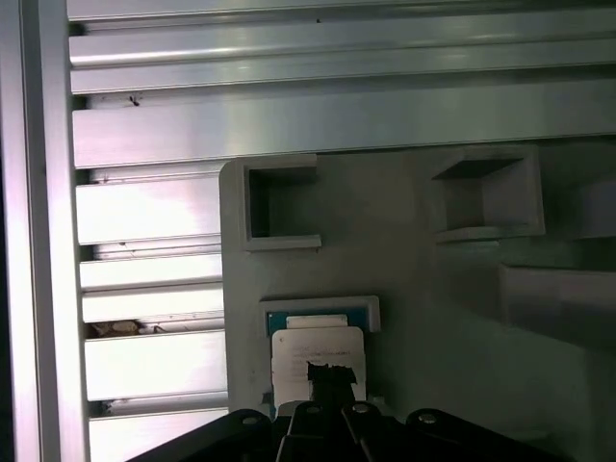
Prompt: Depth estimate for pixel (x=145, y=20), please. (in millimetres)
Response: 202 mm

Prompt: Q: distance between the cpu at (x=313, y=345) and the tray at (x=433, y=366)? (in millimetres)
Response: 65 mm

Prompt: quick q: the tray at (x=433, y=366) under 100 mm from the cam? Yes or no?
Response: no

Prompt: how far apart pixel (x=411, y=202) and pixel (x=191, y=192)
(in millimetres)
Response: 113 mm

Prompt: Pixel (x=232, y=283) from pixel (x=217, y=373), distance? (in millimetres)
Response: 48 mm

